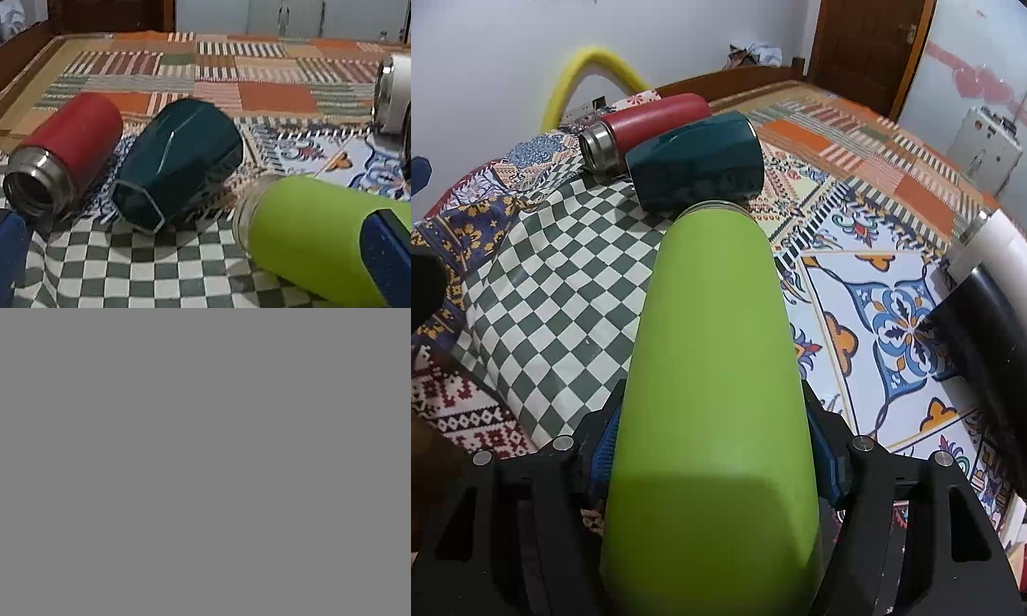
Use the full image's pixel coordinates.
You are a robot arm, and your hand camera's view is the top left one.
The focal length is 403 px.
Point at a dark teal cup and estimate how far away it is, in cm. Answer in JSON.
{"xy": [174, 166], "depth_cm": 24.9}
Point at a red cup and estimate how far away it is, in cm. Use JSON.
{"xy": [63, 160], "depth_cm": 26.2}
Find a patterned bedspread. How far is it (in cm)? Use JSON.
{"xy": [259, 82], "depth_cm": 104.2}
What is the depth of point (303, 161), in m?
0.35
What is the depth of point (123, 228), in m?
0.27
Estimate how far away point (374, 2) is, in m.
2.20
